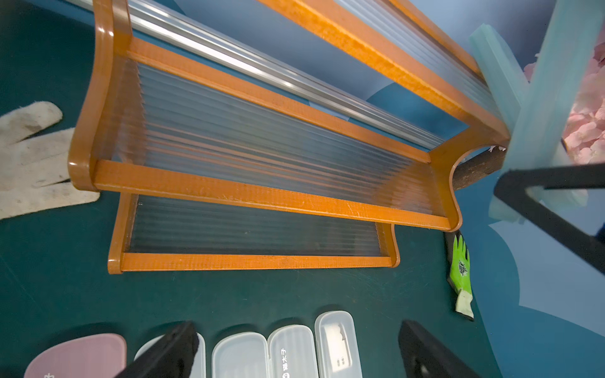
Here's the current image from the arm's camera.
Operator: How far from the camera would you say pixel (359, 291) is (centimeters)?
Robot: approx. 42.0 cm
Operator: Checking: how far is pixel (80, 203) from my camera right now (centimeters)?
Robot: approx. 25.7 cm
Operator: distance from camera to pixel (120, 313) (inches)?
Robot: approx. 9.7 in
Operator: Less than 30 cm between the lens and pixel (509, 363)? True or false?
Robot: false
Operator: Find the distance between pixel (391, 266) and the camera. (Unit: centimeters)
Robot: approx. 45.3 cm
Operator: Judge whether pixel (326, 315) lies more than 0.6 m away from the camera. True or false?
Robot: false
